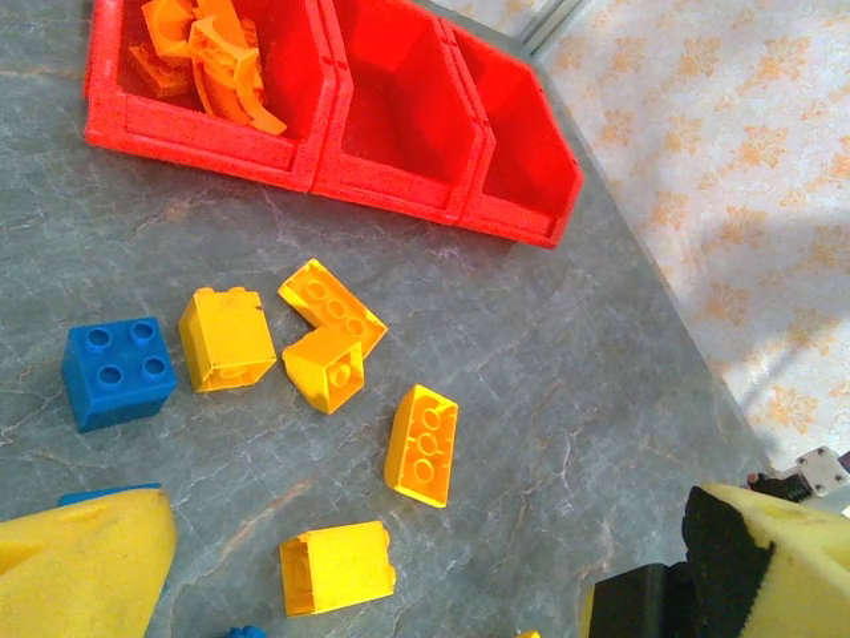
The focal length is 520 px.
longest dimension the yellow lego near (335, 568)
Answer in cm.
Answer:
4.8 centimeters
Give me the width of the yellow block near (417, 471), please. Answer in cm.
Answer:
3.6 centimeters
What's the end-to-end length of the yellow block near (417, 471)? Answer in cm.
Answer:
6.3 centimeters
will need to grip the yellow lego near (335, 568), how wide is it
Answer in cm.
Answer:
3.2 centimeters
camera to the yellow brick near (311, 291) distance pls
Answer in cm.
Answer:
31.4 centimeters
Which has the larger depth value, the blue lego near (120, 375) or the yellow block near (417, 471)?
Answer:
the yellow block
